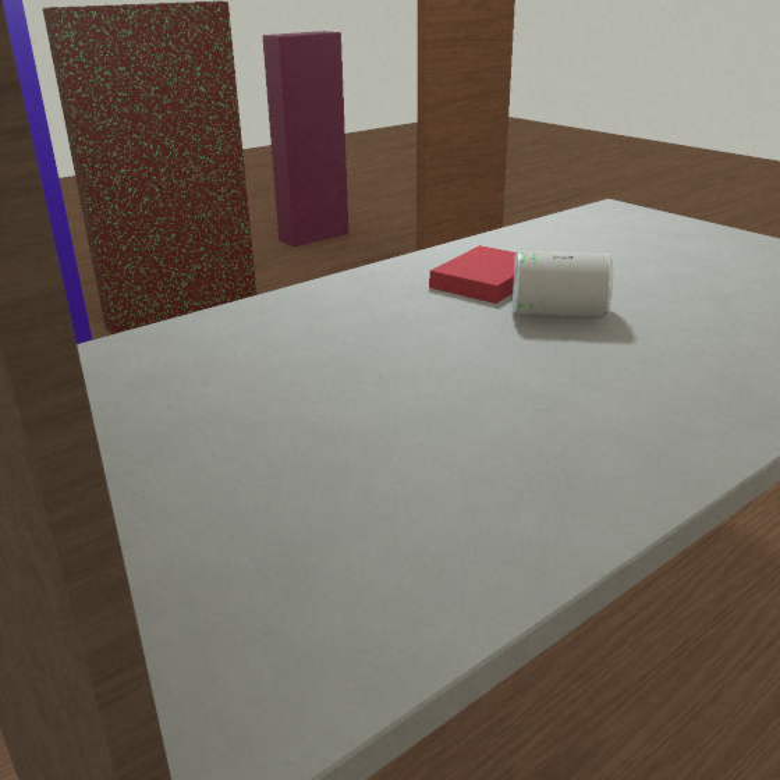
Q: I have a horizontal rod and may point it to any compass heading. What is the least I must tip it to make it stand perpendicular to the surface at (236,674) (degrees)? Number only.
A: 90
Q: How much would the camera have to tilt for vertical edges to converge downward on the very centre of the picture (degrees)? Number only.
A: 62
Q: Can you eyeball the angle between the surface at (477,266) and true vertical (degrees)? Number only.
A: 90
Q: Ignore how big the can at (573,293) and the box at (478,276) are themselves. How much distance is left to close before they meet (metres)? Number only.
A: 0.013
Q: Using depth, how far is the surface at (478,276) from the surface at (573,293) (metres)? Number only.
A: 0.143
